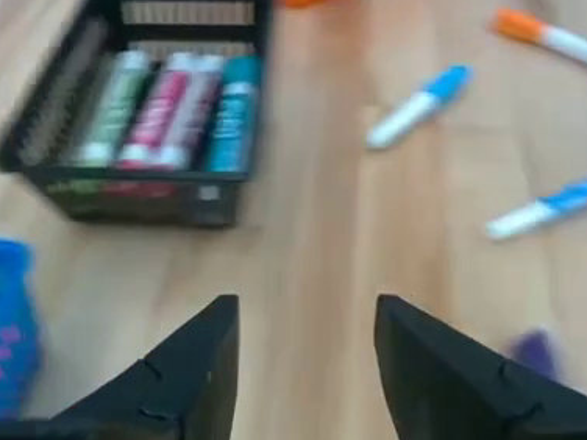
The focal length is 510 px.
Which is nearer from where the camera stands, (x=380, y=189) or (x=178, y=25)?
(x=380, y=189)

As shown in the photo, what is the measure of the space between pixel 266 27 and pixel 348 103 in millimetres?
69

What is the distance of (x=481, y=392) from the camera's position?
0.066 meters

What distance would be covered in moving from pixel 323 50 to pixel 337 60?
0.045ft

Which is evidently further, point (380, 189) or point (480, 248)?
point (380, 189)

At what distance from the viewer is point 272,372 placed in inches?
8.03

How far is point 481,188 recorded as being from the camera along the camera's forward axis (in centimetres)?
26.6

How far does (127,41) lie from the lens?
1.022 feet

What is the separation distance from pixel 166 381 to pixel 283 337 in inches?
5.92

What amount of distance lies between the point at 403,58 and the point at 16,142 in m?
0.239

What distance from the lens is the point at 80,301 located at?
222mm

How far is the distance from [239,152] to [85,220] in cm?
8.6

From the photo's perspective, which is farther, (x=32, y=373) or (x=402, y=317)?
(x=32, y=373)

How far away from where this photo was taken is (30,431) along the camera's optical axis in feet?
0.111

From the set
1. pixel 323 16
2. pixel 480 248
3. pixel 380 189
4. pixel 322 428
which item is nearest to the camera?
pixel 322 428

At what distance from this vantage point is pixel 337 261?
0.780ft

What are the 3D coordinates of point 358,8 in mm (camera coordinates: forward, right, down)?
(376, 47, -154)

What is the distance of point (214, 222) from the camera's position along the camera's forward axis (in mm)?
240

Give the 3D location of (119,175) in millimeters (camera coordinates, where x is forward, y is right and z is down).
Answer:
(206, -72, -18)

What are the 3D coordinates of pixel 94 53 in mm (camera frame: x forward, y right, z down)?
(289, -116, -96)

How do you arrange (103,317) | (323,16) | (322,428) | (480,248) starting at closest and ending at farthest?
(322,428) < (103,317) < (480,248) < (323,16)

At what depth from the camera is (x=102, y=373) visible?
20.2cm

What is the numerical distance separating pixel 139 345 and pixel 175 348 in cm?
14.5
